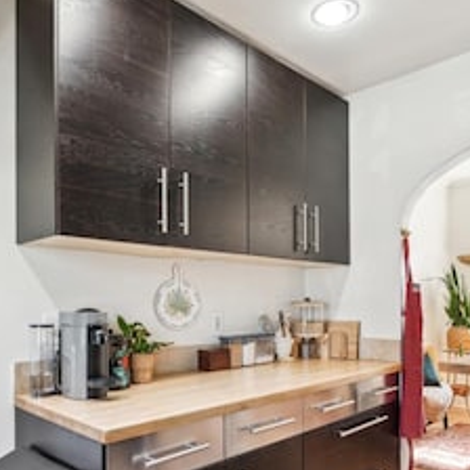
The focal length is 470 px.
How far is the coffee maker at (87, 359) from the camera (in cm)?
169.2
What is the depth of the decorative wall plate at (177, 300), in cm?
239.1
